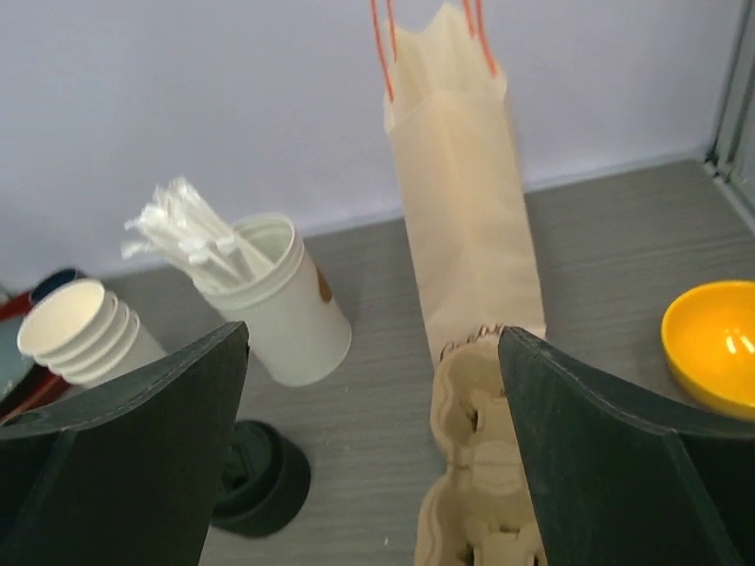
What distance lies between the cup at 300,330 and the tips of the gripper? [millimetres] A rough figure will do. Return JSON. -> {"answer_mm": 311}
